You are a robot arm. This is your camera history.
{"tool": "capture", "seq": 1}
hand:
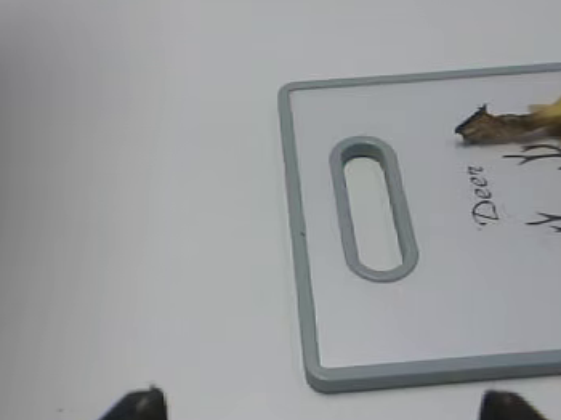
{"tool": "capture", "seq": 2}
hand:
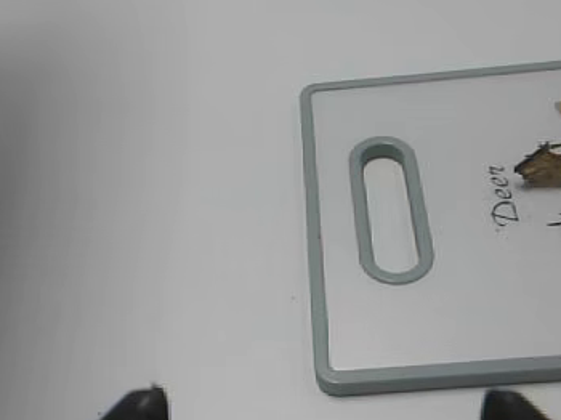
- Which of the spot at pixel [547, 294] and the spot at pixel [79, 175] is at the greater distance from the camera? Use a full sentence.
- Of the pair the spot at pixel [547, 294] and the spot at pixel [79, 175], the one farther out is the spot at pixel [79, 175].
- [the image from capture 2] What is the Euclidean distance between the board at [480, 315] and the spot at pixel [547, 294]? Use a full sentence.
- From the board at [480, 315] to the spot at pixel [547, 294] it is 3.7 cm.
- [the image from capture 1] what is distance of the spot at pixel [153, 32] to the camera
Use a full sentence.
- The estimated depth of the spot at pixel [153, 32] from the camera is 57.0 cm.
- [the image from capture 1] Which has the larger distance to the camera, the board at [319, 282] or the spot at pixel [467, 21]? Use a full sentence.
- Of the board at [319, 282] and the spot at pixel [467, 21], the one sitting further away is the spot at pixel [467, 21].
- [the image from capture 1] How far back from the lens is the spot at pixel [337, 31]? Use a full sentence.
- The camera is separated from the spot at pixel [337, 31] by 56.5 cm.
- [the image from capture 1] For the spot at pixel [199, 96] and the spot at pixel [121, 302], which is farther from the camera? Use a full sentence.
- For the spot at pixel [199, 96] versus the spot at pixel [121, 302], the deeper object is the spot at pixel [199, 96].
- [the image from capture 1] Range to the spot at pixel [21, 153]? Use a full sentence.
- The spot at pixel [21, 153] lies at roughly 49.1 cm from the camera.
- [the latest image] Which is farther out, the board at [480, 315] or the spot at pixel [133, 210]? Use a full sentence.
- Of the two, the board at [480, 315] and the spot at pixel [133, 210], the farther is the spot at pixel [133, 210].
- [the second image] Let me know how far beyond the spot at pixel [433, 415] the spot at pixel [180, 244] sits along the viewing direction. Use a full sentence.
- Seen from the camera, the spot at pixel [180, 244] lies further off than the spot at pixel [433, 415] by about 8.6 cm.
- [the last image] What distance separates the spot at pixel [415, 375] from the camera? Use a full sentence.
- The spot at pixel [415, 375] appears at a camera distance of 37.2 cm.
